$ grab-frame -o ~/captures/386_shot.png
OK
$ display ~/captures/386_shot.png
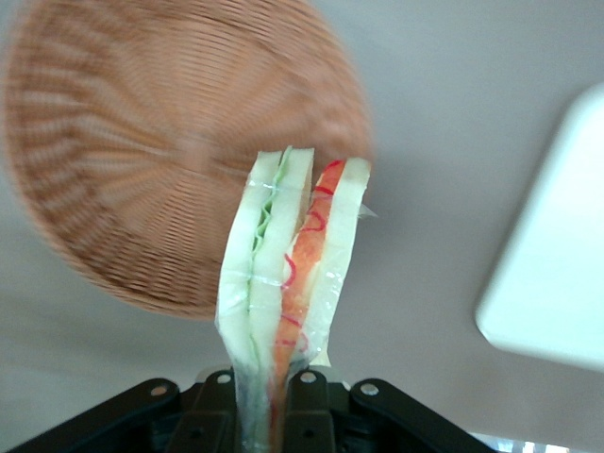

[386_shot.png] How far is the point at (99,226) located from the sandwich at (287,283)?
290 mm
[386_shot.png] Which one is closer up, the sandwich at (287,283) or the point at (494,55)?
The sandwich at (287,283)
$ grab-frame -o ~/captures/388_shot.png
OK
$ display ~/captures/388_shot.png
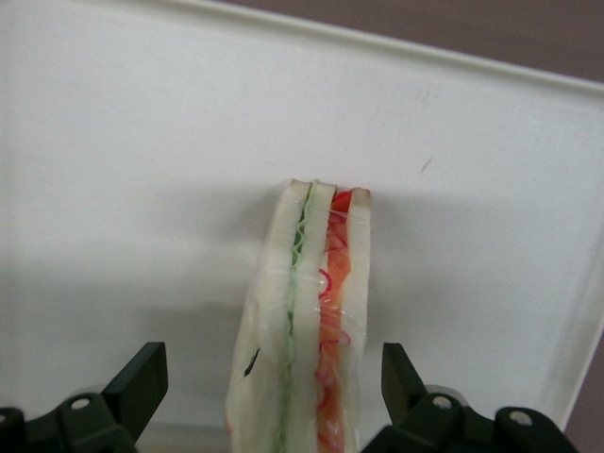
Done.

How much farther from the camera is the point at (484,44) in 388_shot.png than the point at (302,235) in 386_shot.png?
60 mm
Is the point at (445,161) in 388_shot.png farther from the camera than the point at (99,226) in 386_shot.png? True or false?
False
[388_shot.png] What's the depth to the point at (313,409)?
147 mm
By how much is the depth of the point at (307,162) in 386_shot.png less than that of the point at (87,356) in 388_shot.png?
69 mm
